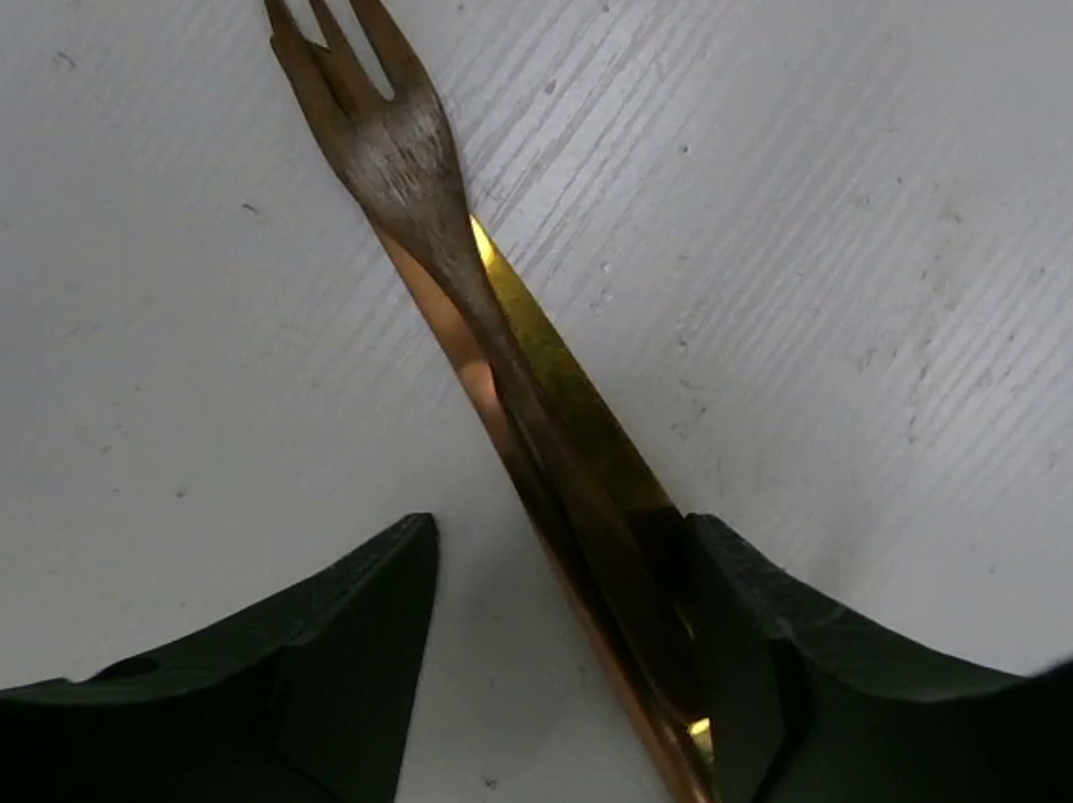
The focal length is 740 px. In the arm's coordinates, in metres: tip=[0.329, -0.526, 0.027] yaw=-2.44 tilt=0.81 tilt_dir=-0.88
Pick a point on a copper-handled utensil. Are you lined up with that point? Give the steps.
Copper-handled utensil: pixel (606, 523)
Going straight down, the gripper lands at: (555, 529)
Gap right in the picture ≈ 0.011 m
Gap up in the picture ≈ 0.002 m
Picture right, in the arm's axes = (cos(yaw), sin(yaw)) = (cos(-2.44), sin(-2.44)) = (-0.764, -0.645)
Picture up, in the arm's axes = (-sin(yaw), cos(yaw)) = (0.645, -0.764)
Move = gap right * picture right + gap up * picture up = 0.011 * (-0.764, -0.645) + 0.002 * (0.645, -0.764) = (-0.007, -0.009) m
Target = tip + move = (0.329, -0.526) + (-0.007, -0.009) = (0.322, -0.535) m
Length of the move = sqrt((-0.007)^2 + (-0.009)^2) = 0.011 m
Lined up (within 0.02 m)? 0.011 < 0.02, so yes
